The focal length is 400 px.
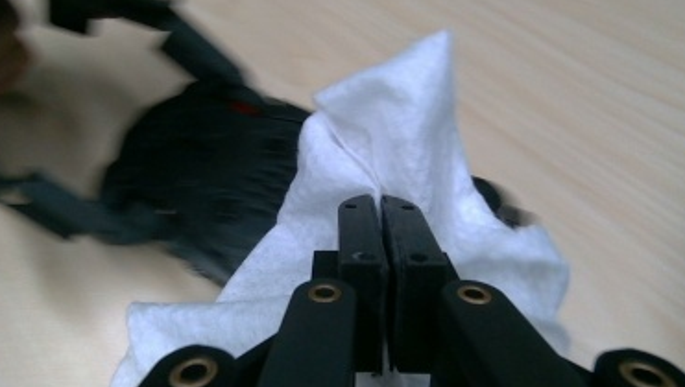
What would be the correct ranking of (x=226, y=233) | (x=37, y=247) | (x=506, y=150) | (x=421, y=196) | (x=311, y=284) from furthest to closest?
(x=506, y=150), (x=37, y=247), (x=226, y=233), (x=421, y=196), (x=311, y=284)

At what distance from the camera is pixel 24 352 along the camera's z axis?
0.130 m

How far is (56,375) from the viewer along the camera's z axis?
12.6 centimetres

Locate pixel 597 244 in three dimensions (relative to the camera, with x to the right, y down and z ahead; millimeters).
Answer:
(100, 20, 158)

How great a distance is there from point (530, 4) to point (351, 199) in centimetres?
22.9

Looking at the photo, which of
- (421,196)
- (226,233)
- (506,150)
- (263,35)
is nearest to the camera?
(421,196)

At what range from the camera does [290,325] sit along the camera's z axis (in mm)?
60

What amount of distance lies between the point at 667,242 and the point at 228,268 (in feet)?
0.550

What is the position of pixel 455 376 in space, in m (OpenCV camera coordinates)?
(0.018, 0.029, 0.063)

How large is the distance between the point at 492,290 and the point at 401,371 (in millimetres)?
23

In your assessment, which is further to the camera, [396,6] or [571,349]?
[396,6]

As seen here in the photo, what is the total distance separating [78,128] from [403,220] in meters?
0.174

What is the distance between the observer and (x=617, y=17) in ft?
0.816

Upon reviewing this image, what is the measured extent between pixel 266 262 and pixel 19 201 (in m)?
0.080

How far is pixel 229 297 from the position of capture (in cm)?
9.9

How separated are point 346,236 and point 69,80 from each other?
0.662 ft

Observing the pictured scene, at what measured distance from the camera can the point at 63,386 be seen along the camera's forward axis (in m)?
0.124

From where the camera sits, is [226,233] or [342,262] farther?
[226,233]

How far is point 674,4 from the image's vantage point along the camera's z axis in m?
0.258

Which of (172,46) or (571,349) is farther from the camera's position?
(172,46)

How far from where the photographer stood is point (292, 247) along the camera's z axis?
10.2cm

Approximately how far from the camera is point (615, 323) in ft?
0.461

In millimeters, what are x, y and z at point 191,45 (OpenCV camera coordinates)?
(-58, -57, 154)
